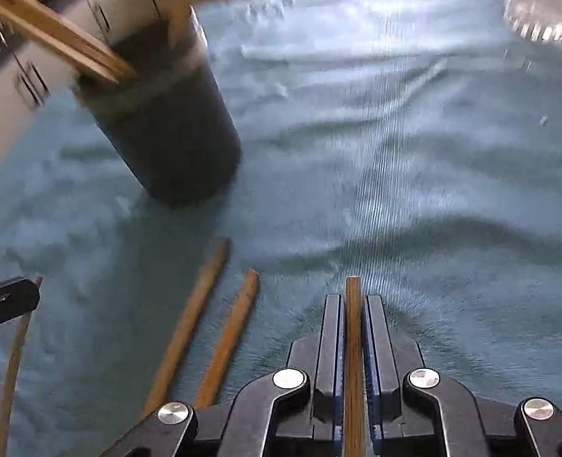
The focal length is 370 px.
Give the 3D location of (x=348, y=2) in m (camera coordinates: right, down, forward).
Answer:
(0.068, -0.262, 0.366)

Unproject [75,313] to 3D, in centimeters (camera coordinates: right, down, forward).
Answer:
(-13.9, 5.7, 21.5)

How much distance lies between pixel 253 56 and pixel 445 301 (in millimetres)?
287

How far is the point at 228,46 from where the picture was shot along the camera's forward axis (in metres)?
0.36

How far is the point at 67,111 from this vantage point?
40.1 cm

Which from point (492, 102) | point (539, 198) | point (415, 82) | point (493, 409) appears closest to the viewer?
point (493, 409)

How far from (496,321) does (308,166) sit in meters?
0.14

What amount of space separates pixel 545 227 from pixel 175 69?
0.692 feet

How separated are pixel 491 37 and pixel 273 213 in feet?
0.85

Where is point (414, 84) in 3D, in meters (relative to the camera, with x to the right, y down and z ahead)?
(0.097, -0.108, 0.249)

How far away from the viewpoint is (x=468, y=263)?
0.16 metres

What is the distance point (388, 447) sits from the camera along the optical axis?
6.6cm

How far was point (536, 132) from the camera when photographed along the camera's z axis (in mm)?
193

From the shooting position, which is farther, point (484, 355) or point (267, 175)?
point (267, 175)

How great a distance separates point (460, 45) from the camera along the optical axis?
0.27 metres

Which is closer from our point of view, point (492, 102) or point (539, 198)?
point (539, 198)

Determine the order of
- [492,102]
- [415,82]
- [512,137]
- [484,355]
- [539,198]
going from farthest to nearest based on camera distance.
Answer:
[415,82] > [492,102] > [512,137] > [539,198] > [484,355]

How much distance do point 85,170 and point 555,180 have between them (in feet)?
1.20

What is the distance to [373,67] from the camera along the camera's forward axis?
10.79 inches

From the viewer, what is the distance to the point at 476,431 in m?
0.06

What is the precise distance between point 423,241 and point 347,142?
0.09 meters

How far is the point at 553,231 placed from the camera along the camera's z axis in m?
0.16

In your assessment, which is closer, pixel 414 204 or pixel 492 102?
pixel 414 204
